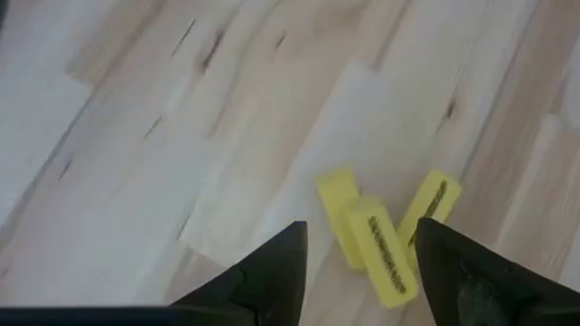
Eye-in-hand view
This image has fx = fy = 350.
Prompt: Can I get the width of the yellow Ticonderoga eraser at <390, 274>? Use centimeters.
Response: 2.1

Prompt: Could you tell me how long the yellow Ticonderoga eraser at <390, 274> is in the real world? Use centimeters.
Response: 6.0

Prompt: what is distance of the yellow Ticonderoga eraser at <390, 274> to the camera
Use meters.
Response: 0.182

